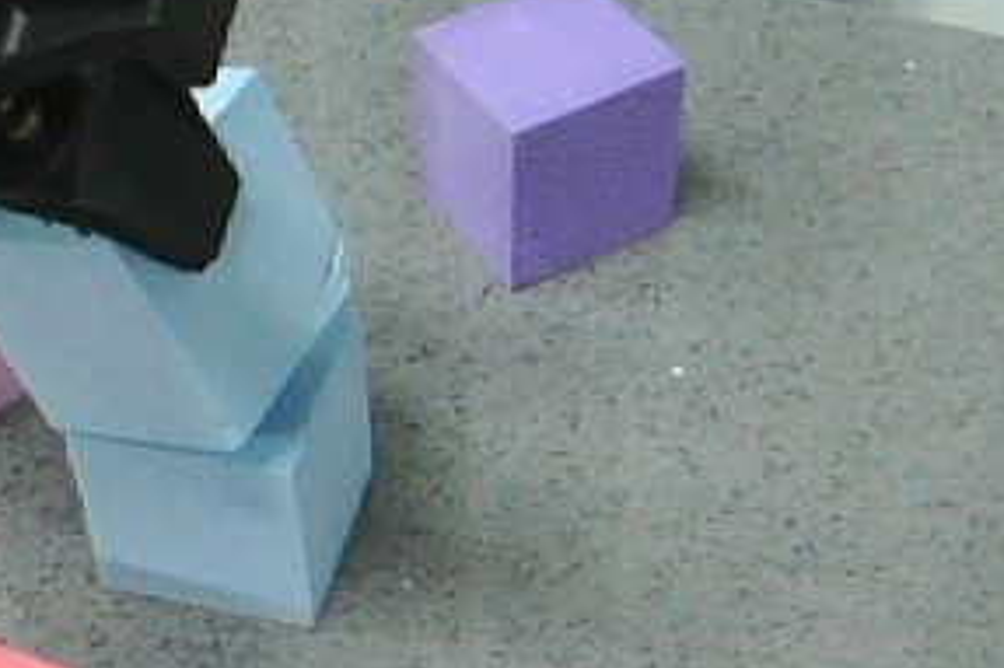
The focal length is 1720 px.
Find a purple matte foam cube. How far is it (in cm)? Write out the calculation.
Position in the image: (547, 85)
Endpoints: (425, 175), (683, 76)
Apparent span = √((683 − 425)² + (175 − 76)²) = 276 px
Actual span ≈ 8.6 cm
Distance = focal length × actual span / apparent span = 1720 × 8.6 / 276 = 53.6 cm
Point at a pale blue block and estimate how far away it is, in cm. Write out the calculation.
Position in the image: (134, 347)
Endpoints: (15, 370), (326, 210)
Apparent span = √((326 − 15)² + (370 − 210)²) = 350 px
Actual span ≈ 7.9 cm
Distance = focal length × actual span / apparent span = 1720 × 7.9 / 350 = 38.8 cm
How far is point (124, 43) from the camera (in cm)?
27.7
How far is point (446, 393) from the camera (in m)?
0.506
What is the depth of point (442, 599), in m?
0.457
